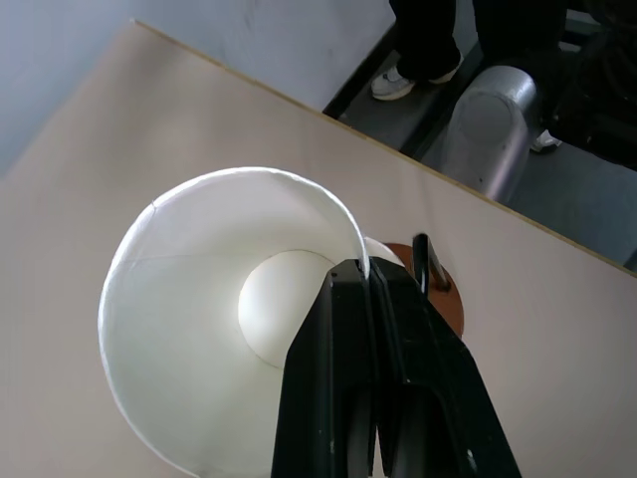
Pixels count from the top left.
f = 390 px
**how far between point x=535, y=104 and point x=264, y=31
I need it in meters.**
0.701 meters

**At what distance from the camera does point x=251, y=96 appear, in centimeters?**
38.8 centimeters

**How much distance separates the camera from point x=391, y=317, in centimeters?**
6.7 centimeters

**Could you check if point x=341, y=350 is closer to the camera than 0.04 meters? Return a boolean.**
false

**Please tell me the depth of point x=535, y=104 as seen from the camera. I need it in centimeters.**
35.5 centimeters

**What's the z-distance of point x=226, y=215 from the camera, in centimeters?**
11.3 centimeters

